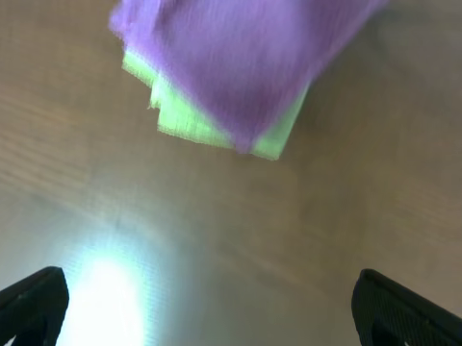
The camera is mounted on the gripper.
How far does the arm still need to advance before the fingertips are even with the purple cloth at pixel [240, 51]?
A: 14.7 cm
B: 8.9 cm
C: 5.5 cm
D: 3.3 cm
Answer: A: 14.7 cm
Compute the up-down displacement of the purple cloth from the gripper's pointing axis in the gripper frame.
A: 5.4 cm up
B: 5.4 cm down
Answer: A: 5.4 cm up
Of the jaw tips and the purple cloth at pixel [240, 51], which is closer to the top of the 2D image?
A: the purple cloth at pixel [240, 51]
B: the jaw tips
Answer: A: the purple cloth at pixel [240, 51]
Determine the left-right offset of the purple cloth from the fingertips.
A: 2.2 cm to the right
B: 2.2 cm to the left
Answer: A: 2.2 cm to the right
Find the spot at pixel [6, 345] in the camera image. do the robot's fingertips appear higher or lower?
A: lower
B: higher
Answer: B: higher
